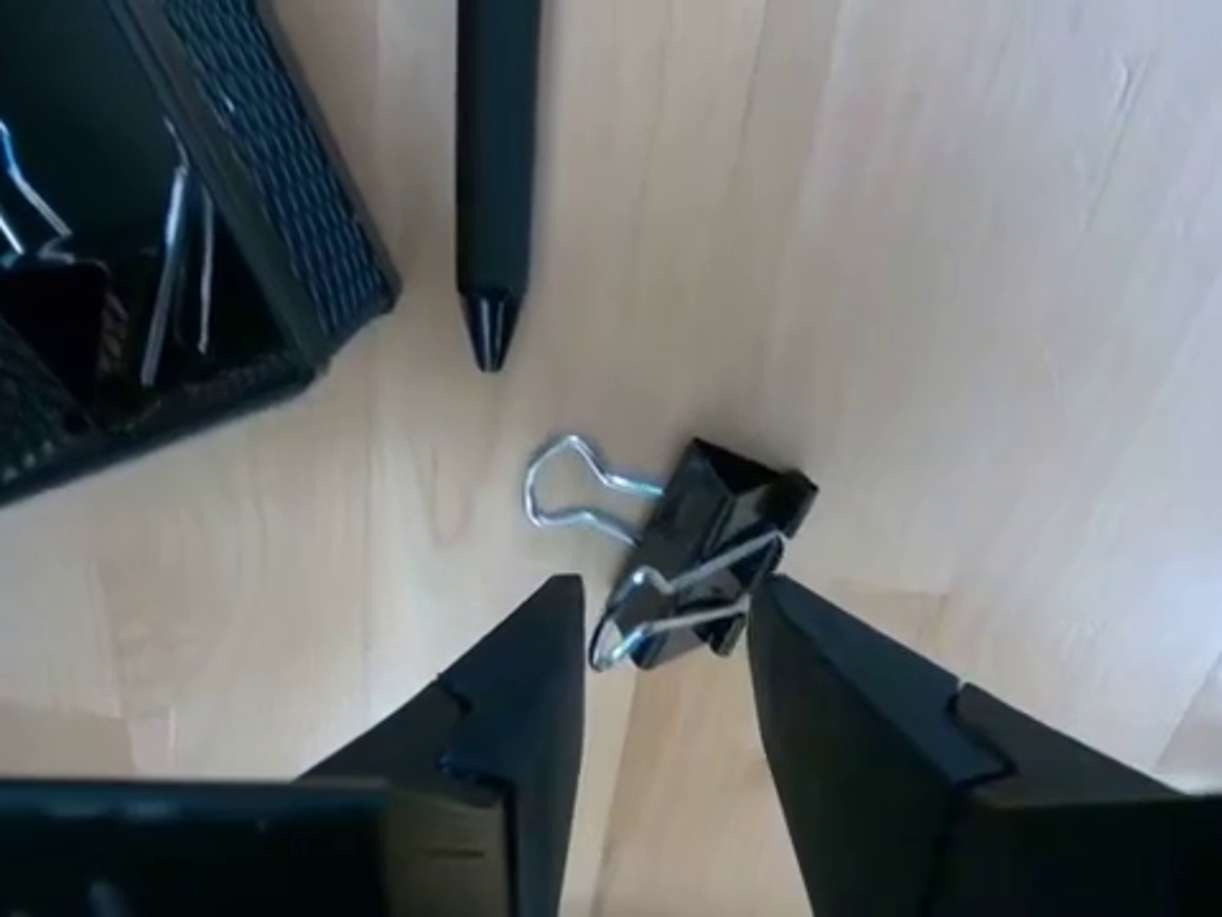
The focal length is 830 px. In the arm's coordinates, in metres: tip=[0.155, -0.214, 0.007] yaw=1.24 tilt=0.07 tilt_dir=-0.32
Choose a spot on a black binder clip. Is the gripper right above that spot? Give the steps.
Black binder clip: pixel (729, 505)
Going straight down, the gripper lands at: (637, 549)
Error right in the picture ≈ 0.012 m
Error up in the picture ≈ 0.011 m
Picture right, in the arm's axes = (cos(yaw), sin(yaw)) = (cos(1.24), sin(1.24)) = (0.325, 0.946)
Picture up, in the arm's axes = (-sin(yaw), cos(yaw)) = (-0.946, 0.325)
Move = error right × picture right + error up × picture up = 0.012 × (0.325, 0.946) + 0.011 × (-0.946, 0.325) = (-0.007, 0.015) m
New position = tip + move = (0.155, -0.214) + (-0.007, 0.015) = (0.148, -0.199) m
Length of the move = √((-0.007)² + 0.015²) = 0.017 m
Lined up (within 0.02 m)? 0.017 < 0.02, so yes
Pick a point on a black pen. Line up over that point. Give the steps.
Black pen: pixel (497, 42)
Going straight down, the gripper lands at: (637, 549)
Error right in the picture ≈ -0.018 m
Error up in the picture ≈ 0.068 m
Picture right, in the arm's axes = (cos(yaw), sin(yaw)) = (cos(1.24), sin(1.24)) = (0.325, 0.946)
Picture up, in the arm's axes = (-sin(yaw), cos(yaw)) = (-0.946, 0.325)
Move = error right × picture right + error up × picture up = -0.018 × (0.325, 0.946) + 0.068 × (-0.946, 0.325) = (-0.070, 0.005) m
New position = tip + move = (0.155, -0.214) + (-0.070, 0.005) = (0.085, -0.209) m
Length of the move = √((-0.070)² + 0.005²) = 0.070 m
Already lined up (within 0.02 m)? 0.070 ≥ 0.02, so no
